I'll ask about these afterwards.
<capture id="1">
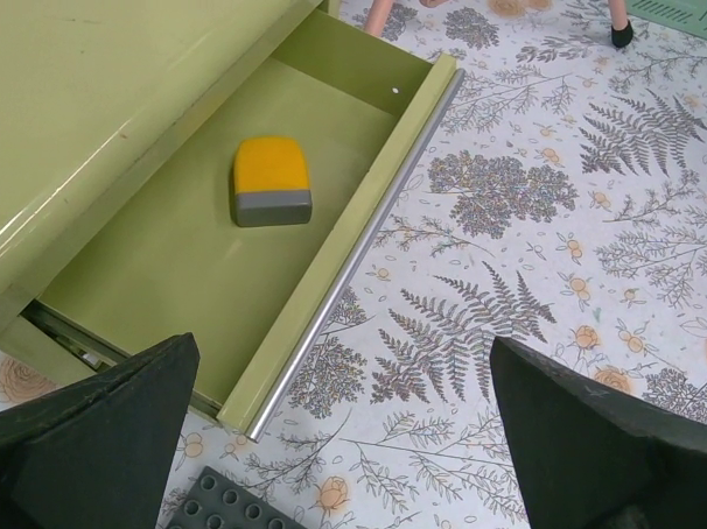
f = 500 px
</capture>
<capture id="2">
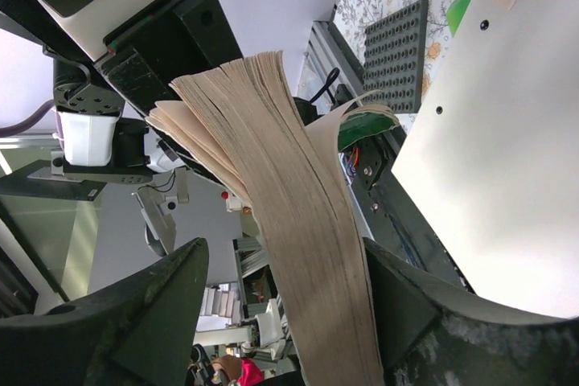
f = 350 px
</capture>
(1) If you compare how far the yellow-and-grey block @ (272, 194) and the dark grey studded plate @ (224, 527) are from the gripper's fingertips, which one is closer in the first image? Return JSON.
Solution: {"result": "yellow-and-grey block"}
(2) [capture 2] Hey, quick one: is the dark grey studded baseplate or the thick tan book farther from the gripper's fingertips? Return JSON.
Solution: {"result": "dark grey studded baseplate"}
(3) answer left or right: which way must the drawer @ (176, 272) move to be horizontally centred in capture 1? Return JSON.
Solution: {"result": "right"}
